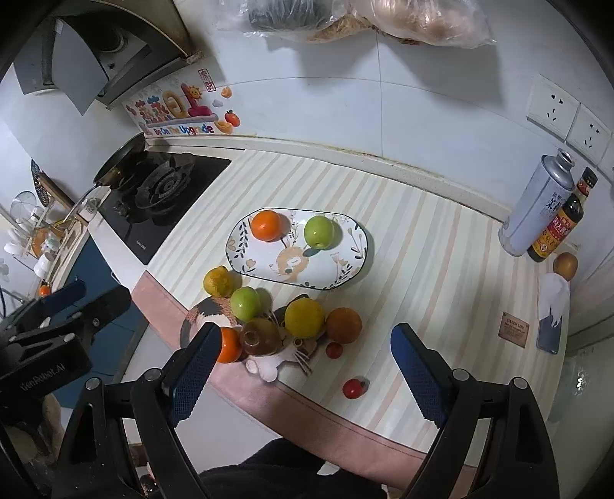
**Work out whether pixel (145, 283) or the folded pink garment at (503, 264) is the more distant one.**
I don't see any folded pink garment in this image.

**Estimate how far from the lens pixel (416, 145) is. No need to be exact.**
From where the picture was taken, pixel (416, 145) is about 401 mm away.

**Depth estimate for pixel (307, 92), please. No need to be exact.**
The estimated depth of pixel (307, 92) from the camera is 414 mm.

